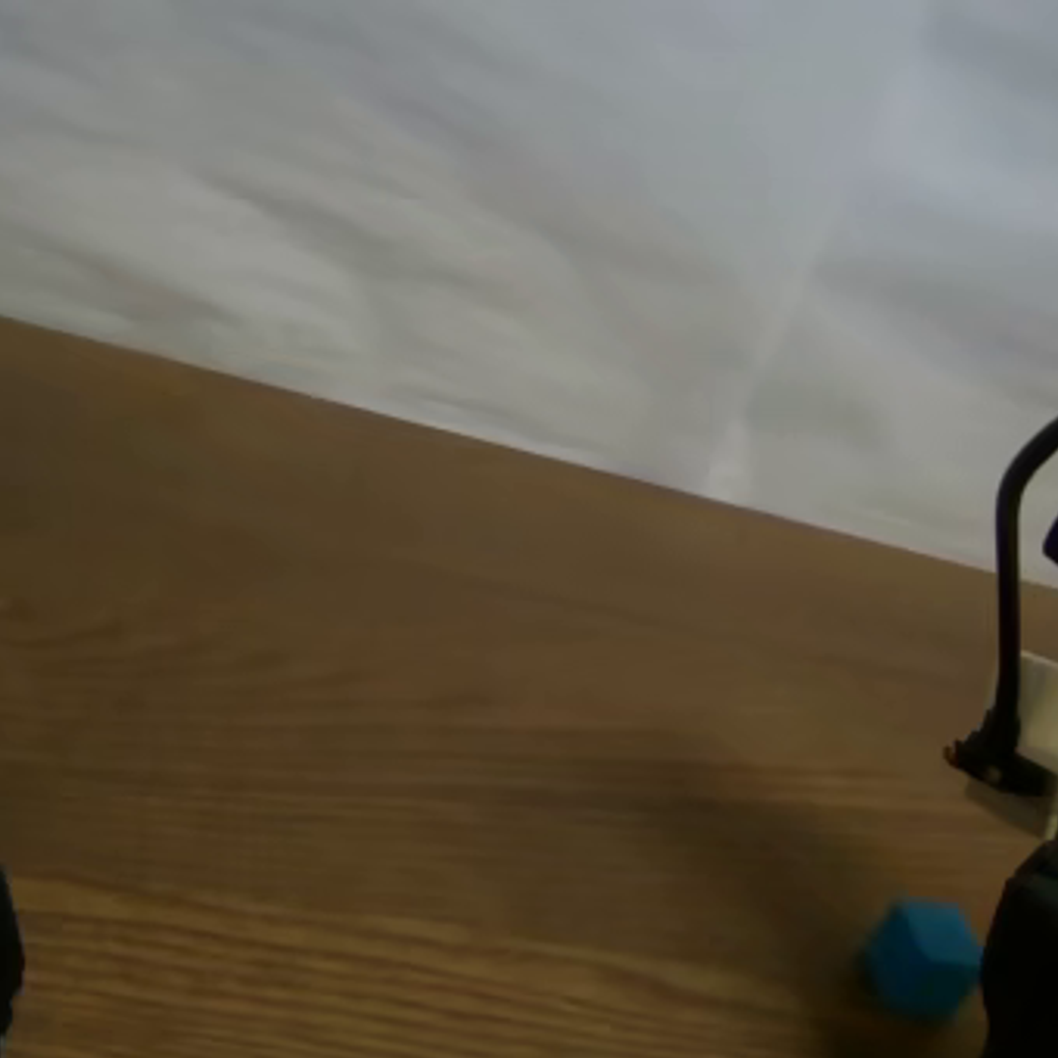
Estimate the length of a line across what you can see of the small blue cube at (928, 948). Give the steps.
Actual size ≈ 4.1 cm
Endpoints: (897, 1012), (950, 906)
Apparent size = √((950 − 897)² + (1012 − 906)²) = 119 px
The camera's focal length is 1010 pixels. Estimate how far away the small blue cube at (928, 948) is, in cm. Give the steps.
Depth = focal length × actual size ÷ apparent size = 1010 × 4.1 ÷ 119 = 34.8 cm
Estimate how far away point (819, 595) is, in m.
0.60
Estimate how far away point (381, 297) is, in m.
0.59
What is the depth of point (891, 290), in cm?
61.3
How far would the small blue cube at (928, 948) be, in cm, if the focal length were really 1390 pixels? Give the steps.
Depth = focal length × actual size ÷ apparent size = 1390 × 4.1 ÷ 119 = 47.9 cm
